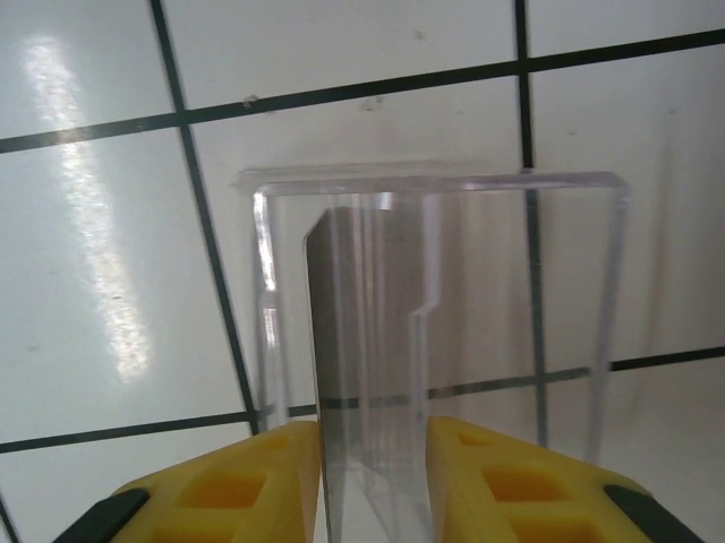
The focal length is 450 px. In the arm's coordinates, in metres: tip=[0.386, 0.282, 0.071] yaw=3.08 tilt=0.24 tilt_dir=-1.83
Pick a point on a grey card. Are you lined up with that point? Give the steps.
Grey card: at (363, 339)
Going straight down, the gripper lands at: (362, 346)
Gap right in the image ≈ 0.001 m
Gap up in the image ≈ 0.002 m
Image right, in the arm's axes = (cos(yaw), sin(yaw)) = (cos(3.08), sin(3.08)) = (-0.998, 0.062)
Image up, in the arm's axes = (-sin(yaw), cos(yaw)) = (-0.062, -0.998)
Move = gap right * image right + gap up * image up = 0.001 * (-0.998, 0.062) + 0.002 * (-0.062, -0.998) = (-0.001, -0.002) m
Goal = tip + move = (0.386, 0.282) + (-0.001, -0.002) = (0.385, 0.280) m
Distance to move = sqrt((-0.001)^2 + (-0.002)^2) = 0.002 m
Lined up (within 0.02 m)? 0.002 < 0.02, so yes
